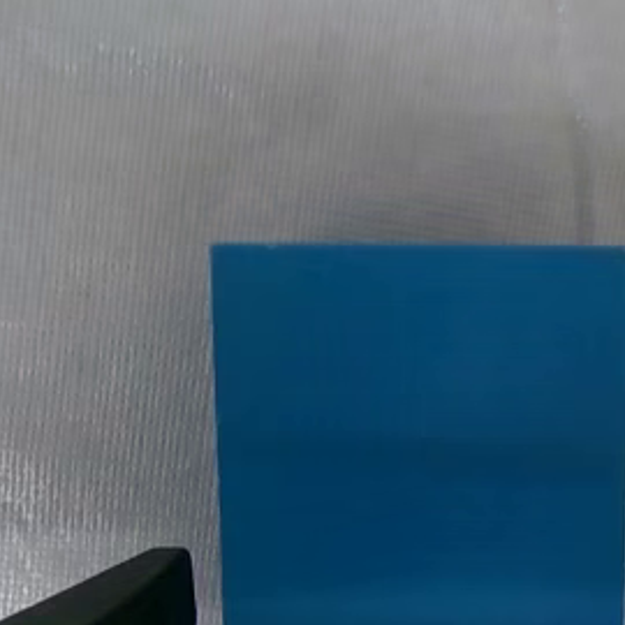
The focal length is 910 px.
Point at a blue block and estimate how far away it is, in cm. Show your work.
Position in the image: (422, 401)
Edge pixels: (225, 615), (621, 615)
Apparent size = 621 - 225 = 396 px
Real size ~ 3.9 cm
Depth = focal length * real size / apparent size = 910 * 3.9 / 396 = 9.0 cm
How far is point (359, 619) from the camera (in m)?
0.088
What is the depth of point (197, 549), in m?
0.124
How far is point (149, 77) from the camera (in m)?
0.114
